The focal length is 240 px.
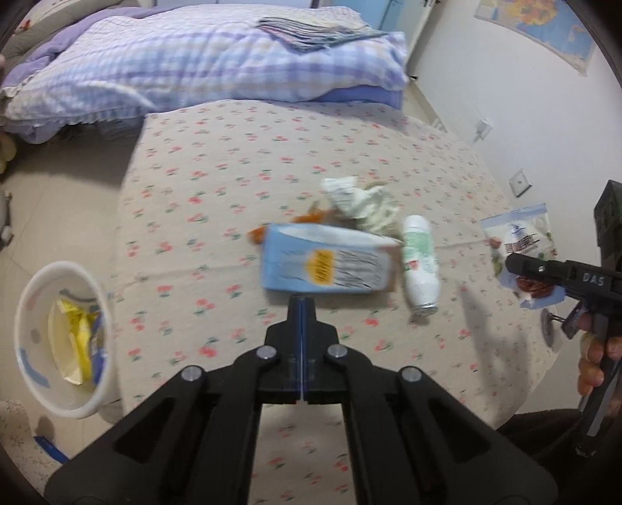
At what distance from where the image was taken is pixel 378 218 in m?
0.24

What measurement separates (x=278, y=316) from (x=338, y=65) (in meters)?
0.38

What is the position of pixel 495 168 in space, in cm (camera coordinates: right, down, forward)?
(83.1, -33.1, 73.7)

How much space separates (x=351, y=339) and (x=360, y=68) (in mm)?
396

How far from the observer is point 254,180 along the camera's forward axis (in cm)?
27.0

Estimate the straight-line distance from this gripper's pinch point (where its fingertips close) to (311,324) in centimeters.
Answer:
3.4

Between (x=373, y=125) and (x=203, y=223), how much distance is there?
342 mm

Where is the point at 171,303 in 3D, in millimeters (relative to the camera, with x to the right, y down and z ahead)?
(-117, 52, 187)

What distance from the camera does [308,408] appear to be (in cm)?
16.4

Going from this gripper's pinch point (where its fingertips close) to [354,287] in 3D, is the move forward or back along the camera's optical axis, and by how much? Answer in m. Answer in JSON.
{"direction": "forward", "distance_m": 0.068}

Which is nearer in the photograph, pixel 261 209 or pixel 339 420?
pixel 339 420

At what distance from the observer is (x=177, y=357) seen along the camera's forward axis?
16.6 centimetres

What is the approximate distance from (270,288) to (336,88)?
1.230 ft

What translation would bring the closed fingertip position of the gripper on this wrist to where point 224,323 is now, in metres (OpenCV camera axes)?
(-0.065, 0.031, 0.058)

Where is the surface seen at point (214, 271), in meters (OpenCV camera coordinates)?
(-0.080, 0.024, 0.208)

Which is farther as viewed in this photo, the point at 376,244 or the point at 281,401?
the point at 376,244

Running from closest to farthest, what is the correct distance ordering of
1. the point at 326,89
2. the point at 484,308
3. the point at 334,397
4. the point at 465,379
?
the point at 334,397 → the point at 465,379 → the point at 484,308 → the point at 326,89

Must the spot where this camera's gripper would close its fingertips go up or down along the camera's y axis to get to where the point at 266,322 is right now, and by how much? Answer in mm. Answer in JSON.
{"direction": "down", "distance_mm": 31}

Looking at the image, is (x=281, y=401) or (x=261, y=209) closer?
(x=281, y=401)

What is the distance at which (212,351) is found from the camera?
0.17 metres

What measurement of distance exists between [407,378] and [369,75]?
42.9 centimetres

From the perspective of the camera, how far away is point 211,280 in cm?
20.3

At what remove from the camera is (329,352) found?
7.7 centimetres

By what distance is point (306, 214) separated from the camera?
0.851ft

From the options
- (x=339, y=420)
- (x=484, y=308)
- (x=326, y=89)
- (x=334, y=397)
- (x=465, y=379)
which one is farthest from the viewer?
(x=326, y=89)

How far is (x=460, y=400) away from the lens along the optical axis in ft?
0.59

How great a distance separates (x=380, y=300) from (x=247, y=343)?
133 millimetres
